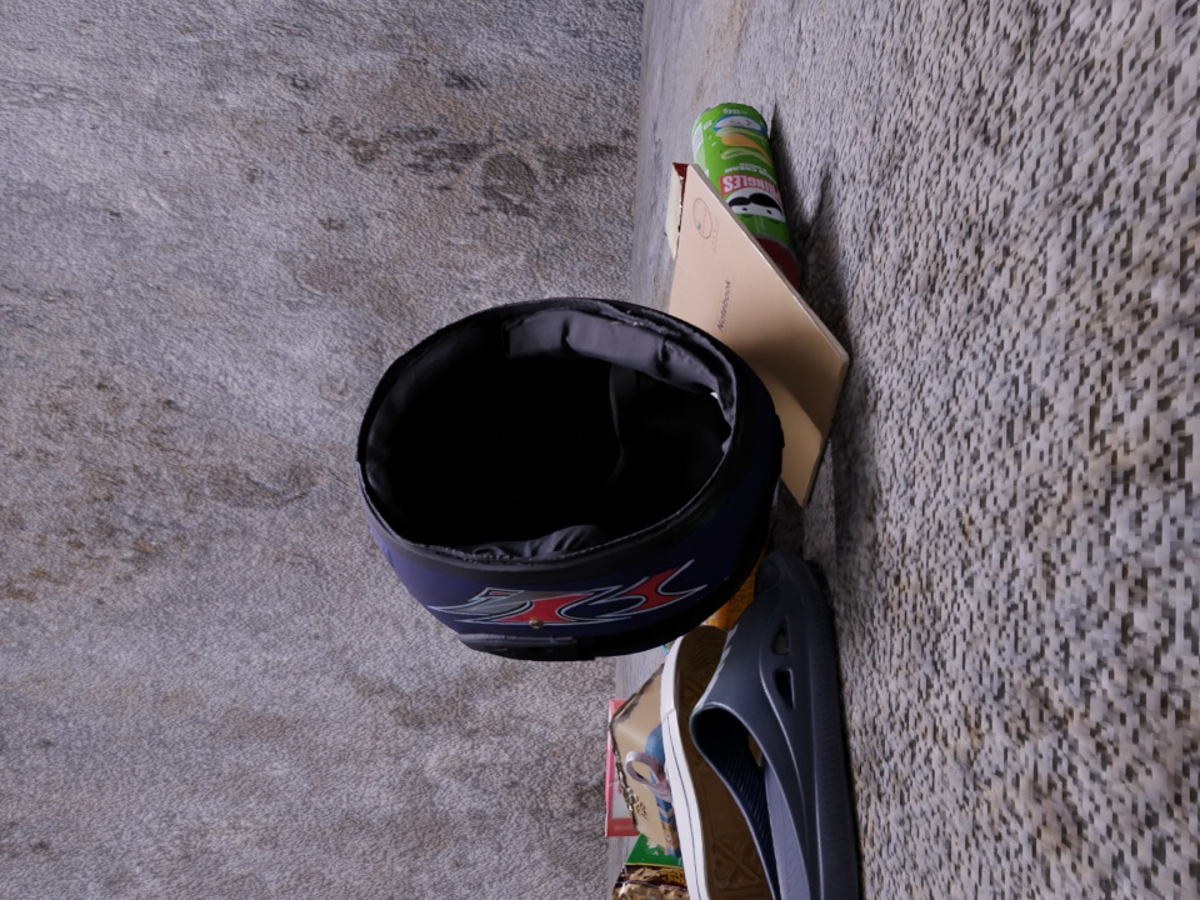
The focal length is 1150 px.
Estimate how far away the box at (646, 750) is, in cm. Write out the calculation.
Edge pixels: (655, 670), (673, 857)
Actual size across the line of sight ≈ 16.3 cm
Apparent size = √((673 - 655)² + (857 - 670)²) = 188 px
Depth = focal length · actual size / apparent size = 1150 · 16.3 / 188 = 99.7 cm
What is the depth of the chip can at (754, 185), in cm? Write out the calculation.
Edge pixels: (750, 105), (793, 284)
Actual size across the line of sight ≈ 15.0 cm
Apparent size = √((793 - 750)² + (284 - 105)²) = 184 px
Depth = focal length · actual size / apparent size = 1150 · 15.0 / 184 = 93.8 cm
